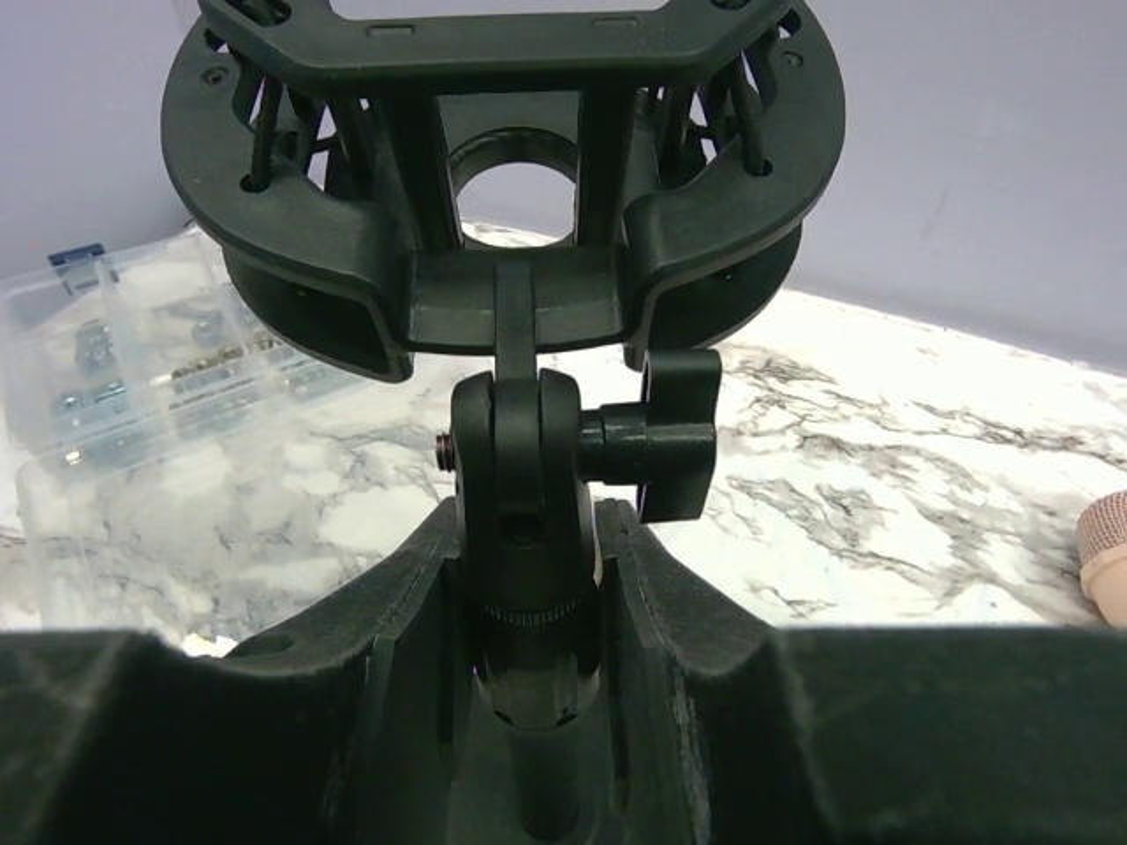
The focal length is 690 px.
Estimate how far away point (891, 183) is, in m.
0.382
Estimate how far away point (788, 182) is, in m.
0.097
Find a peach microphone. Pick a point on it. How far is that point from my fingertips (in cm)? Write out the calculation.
Where the fingertips would meet: pixel (539, 518), depth: about 14.9 cm
Peach microphone: pixel (1101, 529), depth: about 27.0 cm
Ahead = object depth - fingertip depth = 27.0 - 14.9 = 12.1 cm
Right of the fingertips: about 21.7 cm
Down from the fingertips: about 2.1 cm
Total distance = sqrt(ahead^2 + right^2 + down^2) = sqrt(12.1^2 + 21.7^2 + 2.1^2) = 24.9 cm
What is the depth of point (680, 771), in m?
0.055
